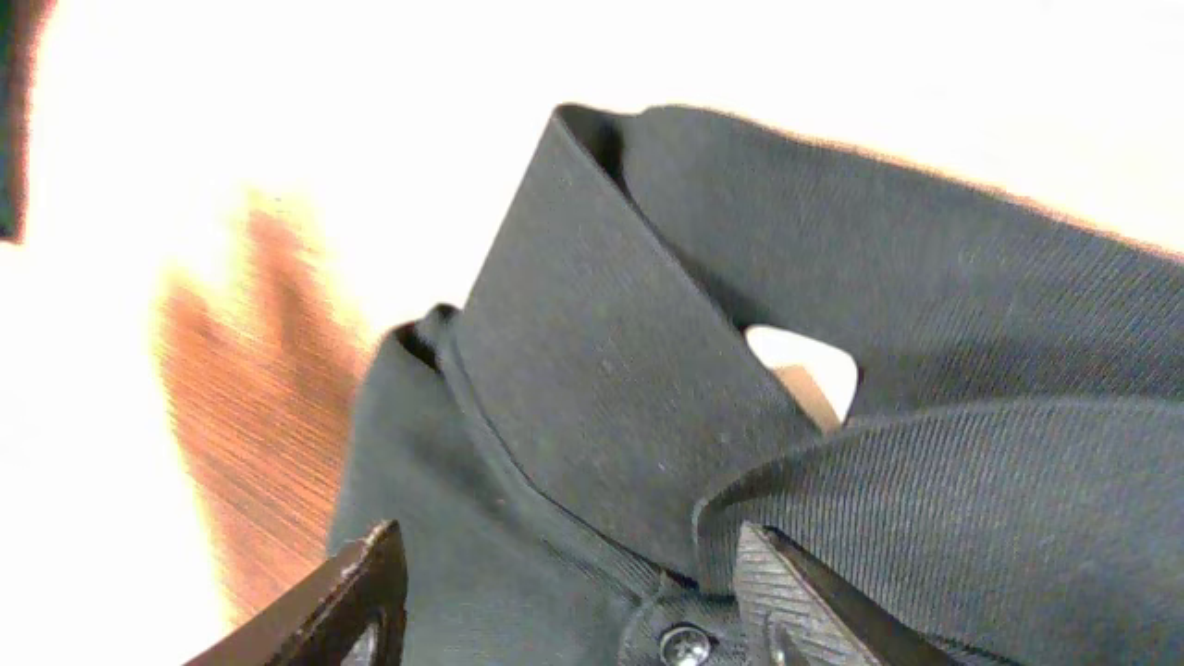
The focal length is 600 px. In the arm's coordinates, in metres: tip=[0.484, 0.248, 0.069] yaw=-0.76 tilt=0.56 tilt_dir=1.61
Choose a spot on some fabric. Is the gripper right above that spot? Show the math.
Fabric: pixel (581, 431)
Spot straight below the gripper: (665, 479)
Error right in the image ≈ -0.022 m
Error up in the image ≈ 0.008 m
Image right, in the arm's axes = (cos(yaw), sin(yaw)) = (cos(-0.76), sin(-0.76)) = (0.725, -0.689)
Image up, in the arm's axes = (-sin(yaw), cos(yaw)) = (0.689, 0.725)
Move = error right * image right + error up * image up = -0.022 * (0.725, -0.689) + 0.008 * (0.689, 0.725) = (-0.010, 0.021) m
Target = tip + move = (0.484, 0.248) + (-0.010, 0.021) = (0.474, 0.269) m
Distance to move = sqrt((-0.010)^2 + 0.021^2) = 0.023 m
Lined up (within 0.02 m)? 0.023 >= 0.02, so no
